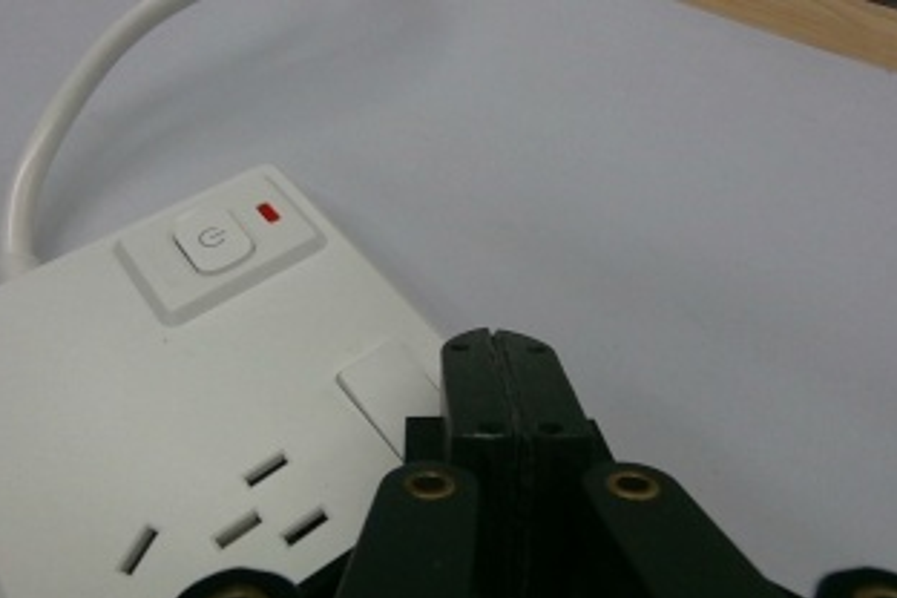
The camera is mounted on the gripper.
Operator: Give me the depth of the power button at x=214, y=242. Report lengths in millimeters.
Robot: 132 mm
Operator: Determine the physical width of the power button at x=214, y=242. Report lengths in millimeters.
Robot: 12 mm
